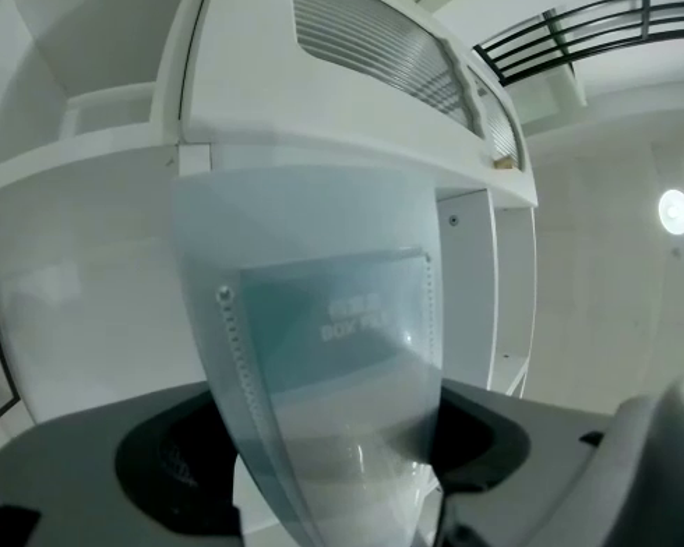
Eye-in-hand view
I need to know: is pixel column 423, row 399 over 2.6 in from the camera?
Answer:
yes
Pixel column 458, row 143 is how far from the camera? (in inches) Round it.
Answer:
about 7 in
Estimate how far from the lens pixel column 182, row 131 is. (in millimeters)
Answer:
about 68 mm
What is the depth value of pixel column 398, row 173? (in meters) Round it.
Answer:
about 0.08 m
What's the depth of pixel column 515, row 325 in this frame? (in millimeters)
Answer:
about 468 mm
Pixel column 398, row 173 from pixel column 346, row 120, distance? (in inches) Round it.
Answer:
about 2 in
